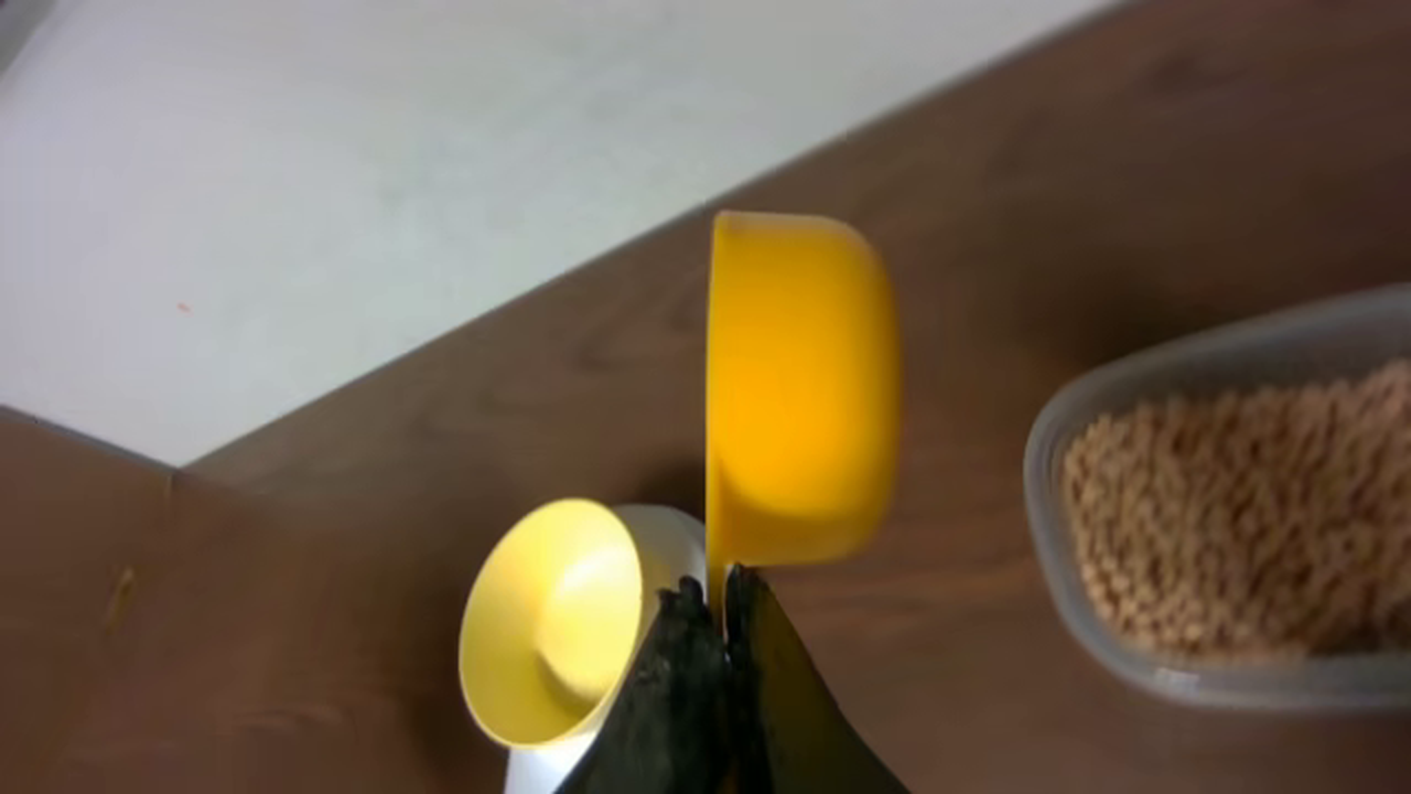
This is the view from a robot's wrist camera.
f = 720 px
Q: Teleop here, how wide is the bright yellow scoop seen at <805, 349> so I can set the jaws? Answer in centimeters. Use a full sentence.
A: To grasp the bright yellow scoop seen at <805, 349>, the gripper must open about 2.8 centimeters.
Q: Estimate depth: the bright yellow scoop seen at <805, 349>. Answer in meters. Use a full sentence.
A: The distance between the lens and the bright yellow scoop seen at <805, 349> is 0.102 meters.
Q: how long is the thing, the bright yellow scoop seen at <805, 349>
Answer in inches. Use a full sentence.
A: The estimated length of the bright yellow scoop seen at <805, 349> is 2.1 inches.
